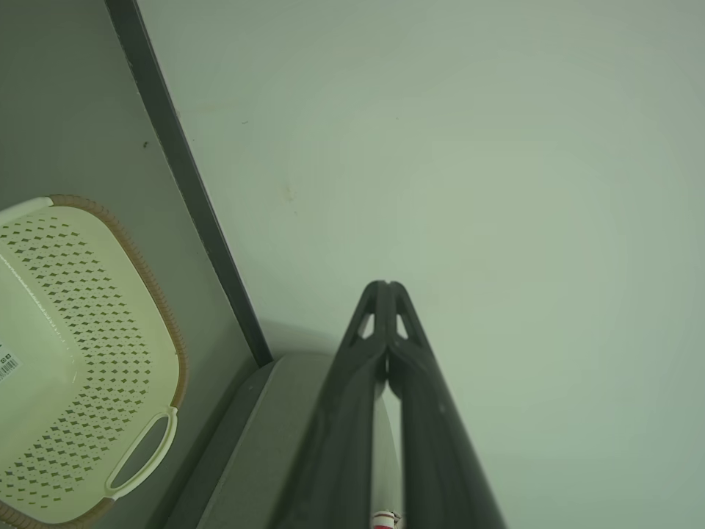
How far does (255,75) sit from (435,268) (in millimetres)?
445

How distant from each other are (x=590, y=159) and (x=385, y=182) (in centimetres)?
32.7

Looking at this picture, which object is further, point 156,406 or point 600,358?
point 600,358

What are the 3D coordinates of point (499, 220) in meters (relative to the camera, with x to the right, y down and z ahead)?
(0.258, -0.079, 0.611)

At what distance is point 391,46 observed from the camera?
1.737 ft

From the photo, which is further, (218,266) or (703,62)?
(218,266)

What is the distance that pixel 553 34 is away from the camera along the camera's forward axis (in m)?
0.474

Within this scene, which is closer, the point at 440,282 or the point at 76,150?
the point at 76,150

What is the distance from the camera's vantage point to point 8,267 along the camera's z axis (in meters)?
0.401

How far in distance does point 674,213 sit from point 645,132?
0.146 meters

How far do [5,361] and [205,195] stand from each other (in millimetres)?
389

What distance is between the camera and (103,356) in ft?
1.567

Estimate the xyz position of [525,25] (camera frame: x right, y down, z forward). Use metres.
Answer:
(0.240, -0.333, 0.480)

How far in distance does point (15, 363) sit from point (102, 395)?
109 mm

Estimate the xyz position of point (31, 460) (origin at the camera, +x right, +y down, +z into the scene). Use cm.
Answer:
(-37.6, 22.9, 41.6)

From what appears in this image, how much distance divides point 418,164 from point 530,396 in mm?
554

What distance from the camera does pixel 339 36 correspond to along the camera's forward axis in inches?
21.04

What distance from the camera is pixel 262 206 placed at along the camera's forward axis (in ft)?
2.237

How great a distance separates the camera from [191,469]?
26.57 inches

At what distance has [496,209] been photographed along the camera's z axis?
0.603 metres

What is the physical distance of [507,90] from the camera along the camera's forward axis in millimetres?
520
